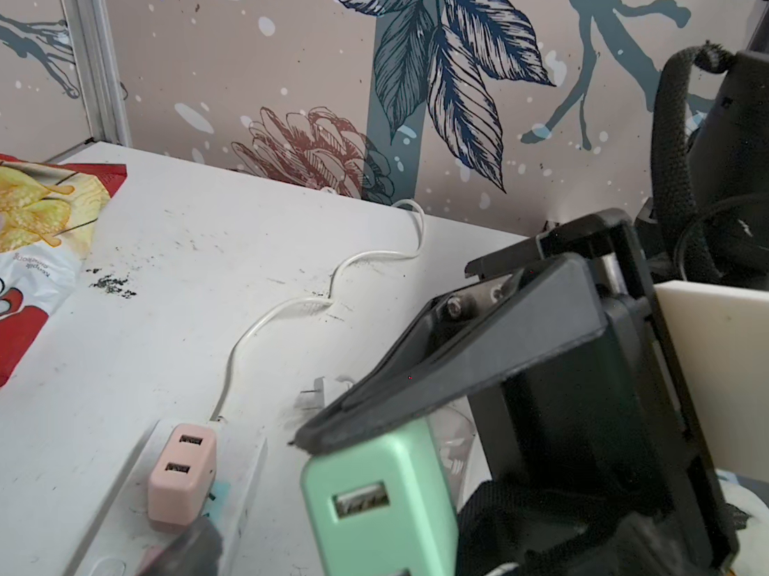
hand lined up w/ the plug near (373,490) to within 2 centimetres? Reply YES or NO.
YES.
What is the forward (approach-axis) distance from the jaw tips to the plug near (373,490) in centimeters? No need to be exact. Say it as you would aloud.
One centimetre.
